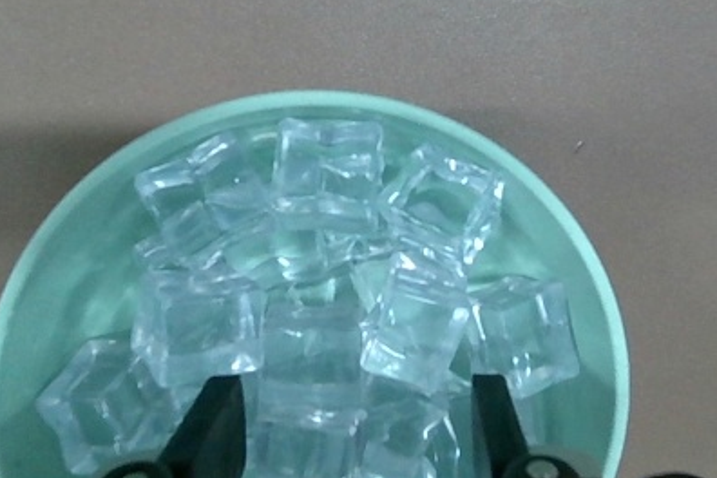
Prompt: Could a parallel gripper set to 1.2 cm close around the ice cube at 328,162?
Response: No

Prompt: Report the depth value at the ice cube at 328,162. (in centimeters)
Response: 16 cm

